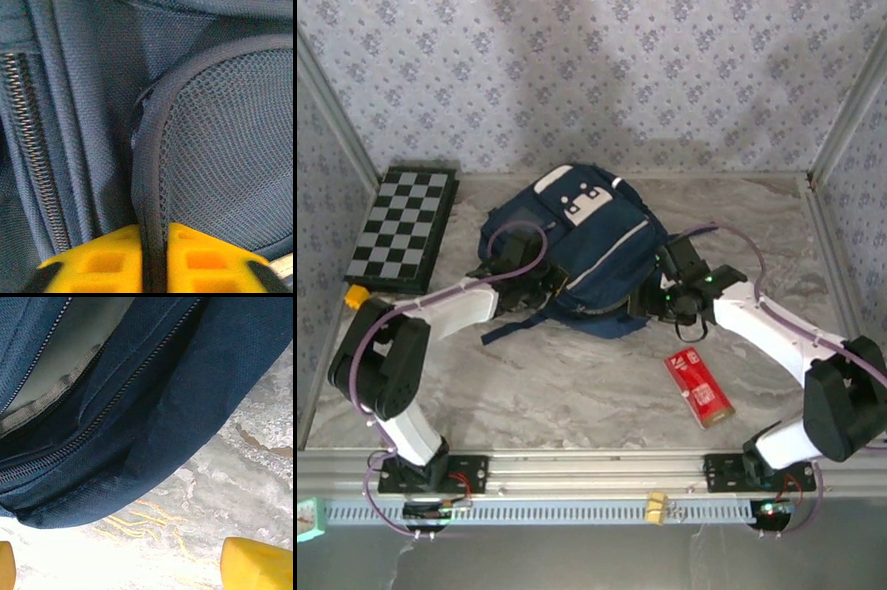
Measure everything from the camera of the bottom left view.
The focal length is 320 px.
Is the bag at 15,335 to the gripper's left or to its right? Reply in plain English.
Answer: The side of the gripper that the bag at 15,335 is on is the left.
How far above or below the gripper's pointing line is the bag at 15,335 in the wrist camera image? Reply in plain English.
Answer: In gripper coordinates, the vertical delta from the gripper's pointing axis to the bag at 15,335 is 5.6cm up.
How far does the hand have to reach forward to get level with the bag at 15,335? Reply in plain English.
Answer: In the gripper's forward direction, the gap from the tips to the bag at 15,335 measures 4.2cm.
